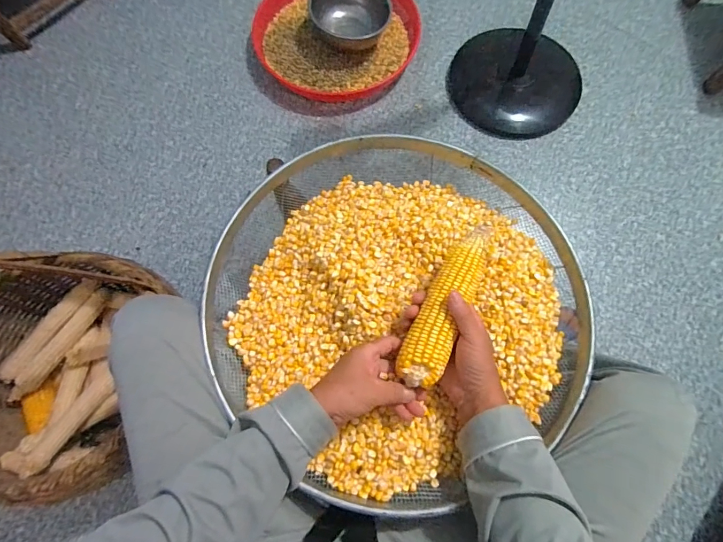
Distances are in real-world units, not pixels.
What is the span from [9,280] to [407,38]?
1105 mm

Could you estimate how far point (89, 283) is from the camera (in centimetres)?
74.8

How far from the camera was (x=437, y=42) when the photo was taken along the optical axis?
1.144 metres

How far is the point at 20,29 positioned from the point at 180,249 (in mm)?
852

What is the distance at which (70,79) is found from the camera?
113.4cm

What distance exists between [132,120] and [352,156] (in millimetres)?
628

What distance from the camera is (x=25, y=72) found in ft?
3.744

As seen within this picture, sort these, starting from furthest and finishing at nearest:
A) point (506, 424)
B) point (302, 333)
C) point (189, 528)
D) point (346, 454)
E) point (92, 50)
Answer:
point (92, 50) → point (302, 333) → point (346, 454) → point (506, 424) → point (189, 528)

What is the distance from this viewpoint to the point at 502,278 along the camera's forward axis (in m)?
0.538

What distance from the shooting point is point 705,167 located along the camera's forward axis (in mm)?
1005

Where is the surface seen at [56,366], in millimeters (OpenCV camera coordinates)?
(-577, 180, 738)

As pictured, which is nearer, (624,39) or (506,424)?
(506,424)

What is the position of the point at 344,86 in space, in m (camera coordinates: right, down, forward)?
(-0.047, -0.515, 1.092)

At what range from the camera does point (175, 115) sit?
109.9 cm

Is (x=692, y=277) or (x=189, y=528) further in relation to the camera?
(x=692, y=277)

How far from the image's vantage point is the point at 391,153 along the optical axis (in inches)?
41.33

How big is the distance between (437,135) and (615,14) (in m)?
0.683

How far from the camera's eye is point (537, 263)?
0.571 metres

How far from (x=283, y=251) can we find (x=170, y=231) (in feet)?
1.755

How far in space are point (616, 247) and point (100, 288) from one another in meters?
1.153

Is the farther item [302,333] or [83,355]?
[83,355]

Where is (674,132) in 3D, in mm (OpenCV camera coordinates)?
(833, -370, 1042)

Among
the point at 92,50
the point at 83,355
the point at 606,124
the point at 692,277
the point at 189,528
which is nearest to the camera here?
the point at 189,528
